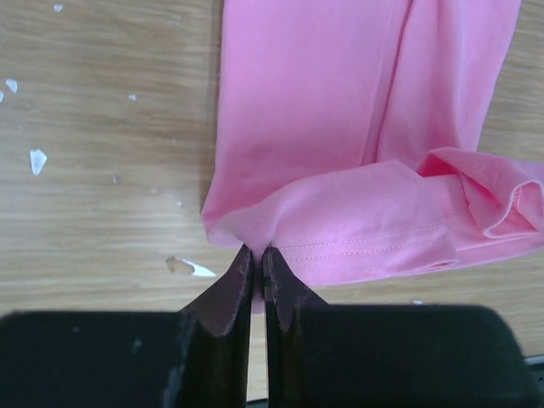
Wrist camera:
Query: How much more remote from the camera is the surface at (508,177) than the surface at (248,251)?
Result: About 4.1cm
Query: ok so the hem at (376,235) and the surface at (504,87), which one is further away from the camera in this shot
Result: The surface at (504,87)
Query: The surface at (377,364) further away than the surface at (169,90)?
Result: No
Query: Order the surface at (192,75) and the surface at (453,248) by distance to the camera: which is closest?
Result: The surface at (453,248)
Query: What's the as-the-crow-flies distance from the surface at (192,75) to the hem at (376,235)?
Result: About 15.3cm
